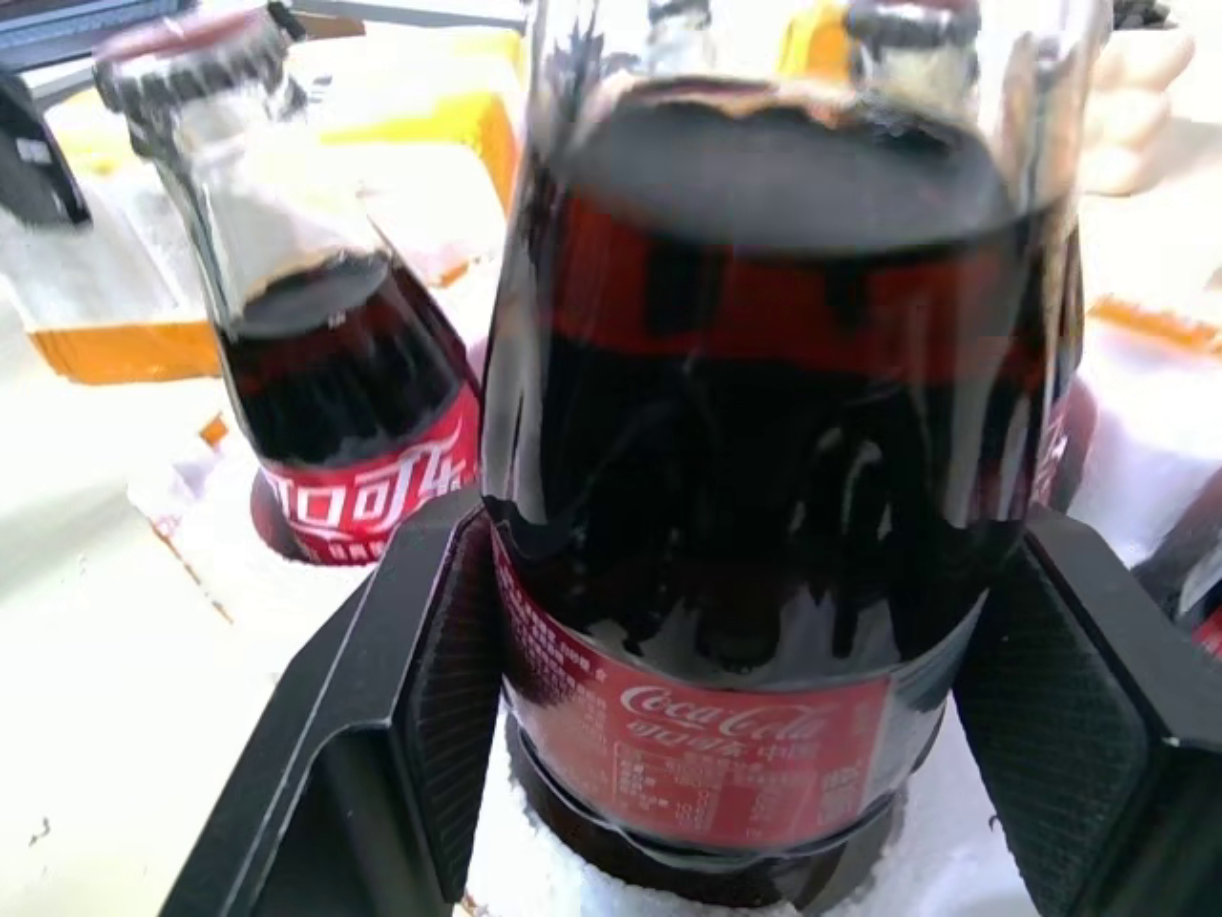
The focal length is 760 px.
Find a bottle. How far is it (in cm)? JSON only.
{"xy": [350, 386], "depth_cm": 14.6}
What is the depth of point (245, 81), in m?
0.12
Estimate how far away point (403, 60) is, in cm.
40.5
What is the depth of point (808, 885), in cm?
9.3
